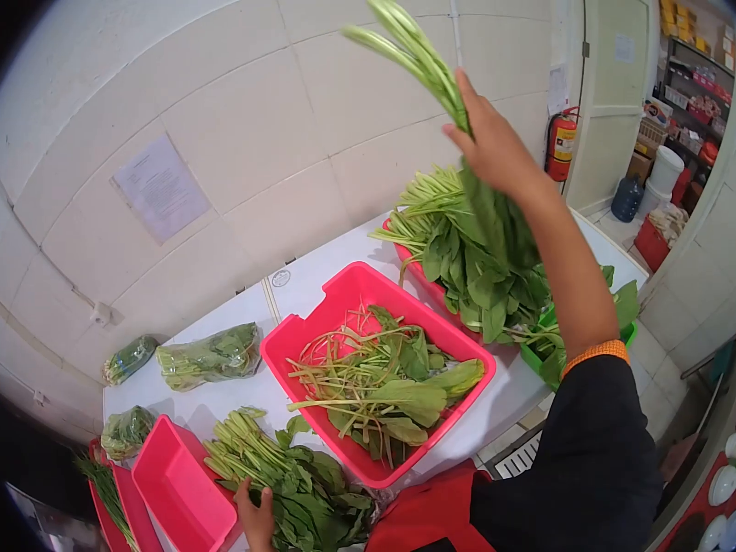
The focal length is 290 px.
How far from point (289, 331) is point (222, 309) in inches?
19.14

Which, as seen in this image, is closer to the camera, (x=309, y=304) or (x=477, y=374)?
(x=477, y=374)

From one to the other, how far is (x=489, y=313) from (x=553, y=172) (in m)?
1.399

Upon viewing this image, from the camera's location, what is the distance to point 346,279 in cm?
72.6

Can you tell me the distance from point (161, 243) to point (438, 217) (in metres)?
0.868

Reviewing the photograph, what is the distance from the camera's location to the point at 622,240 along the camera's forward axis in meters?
1.762

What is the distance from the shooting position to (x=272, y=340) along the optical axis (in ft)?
2.169

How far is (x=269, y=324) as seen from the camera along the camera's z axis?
2.854 ft

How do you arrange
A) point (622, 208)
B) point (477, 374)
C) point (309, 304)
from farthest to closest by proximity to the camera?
point (622, 208) > point (309, 304) > point (477, 374)

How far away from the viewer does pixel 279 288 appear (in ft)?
3.144

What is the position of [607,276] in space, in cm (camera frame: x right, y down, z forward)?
(63.5, -0.1, 55.6)

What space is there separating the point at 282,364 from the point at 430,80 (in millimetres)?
674

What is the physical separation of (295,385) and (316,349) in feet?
0.469

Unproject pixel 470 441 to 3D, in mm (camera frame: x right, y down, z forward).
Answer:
(231, 385, 545)

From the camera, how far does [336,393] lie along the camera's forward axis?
0.611m

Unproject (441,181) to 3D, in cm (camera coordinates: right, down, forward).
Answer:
(18.3, -24.0, 67.6)

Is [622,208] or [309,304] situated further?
[622,208]

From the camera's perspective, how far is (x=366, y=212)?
1.060 metres

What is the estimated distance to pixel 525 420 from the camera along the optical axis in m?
0.541

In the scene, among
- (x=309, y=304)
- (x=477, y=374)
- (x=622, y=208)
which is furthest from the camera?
(x=622, y=208)

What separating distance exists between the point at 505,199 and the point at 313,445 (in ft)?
2.229

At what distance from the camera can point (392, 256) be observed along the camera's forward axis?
92.2 cm
